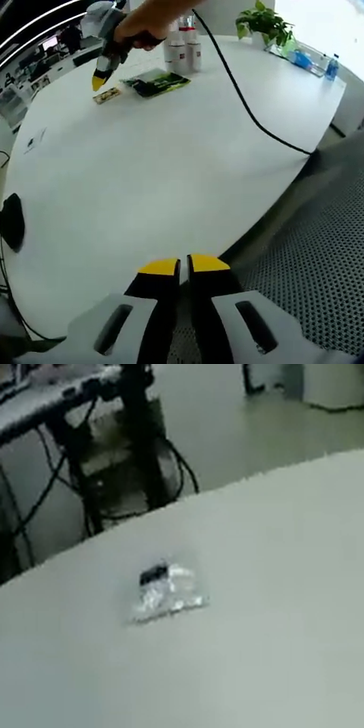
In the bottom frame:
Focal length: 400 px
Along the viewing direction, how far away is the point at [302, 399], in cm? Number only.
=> 347.2
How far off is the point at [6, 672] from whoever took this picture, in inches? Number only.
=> 9.9
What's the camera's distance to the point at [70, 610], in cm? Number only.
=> 28.5
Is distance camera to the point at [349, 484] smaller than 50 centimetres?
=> Yes.
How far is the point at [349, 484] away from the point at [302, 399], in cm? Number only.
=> 350.2
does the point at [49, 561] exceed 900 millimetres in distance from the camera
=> No.
